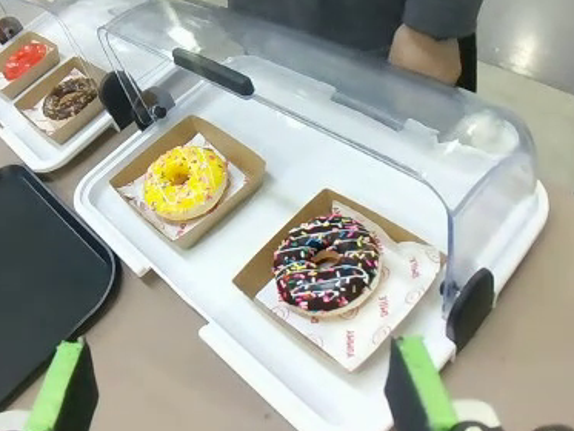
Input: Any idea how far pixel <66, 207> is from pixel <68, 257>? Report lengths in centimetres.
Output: 7.5 centimeters
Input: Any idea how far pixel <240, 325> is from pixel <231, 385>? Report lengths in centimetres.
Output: 5.5 centimeters
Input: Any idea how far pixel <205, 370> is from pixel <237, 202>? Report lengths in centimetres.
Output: 17.5 centimeters
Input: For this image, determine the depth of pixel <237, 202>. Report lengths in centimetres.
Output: 56.4 centimeters
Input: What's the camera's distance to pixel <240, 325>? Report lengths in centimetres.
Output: 48.6 centimeters
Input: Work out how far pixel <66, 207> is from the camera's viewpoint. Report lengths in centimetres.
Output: 64.0 centimeters
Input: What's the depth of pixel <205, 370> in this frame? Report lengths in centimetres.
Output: 47.8 centimeters
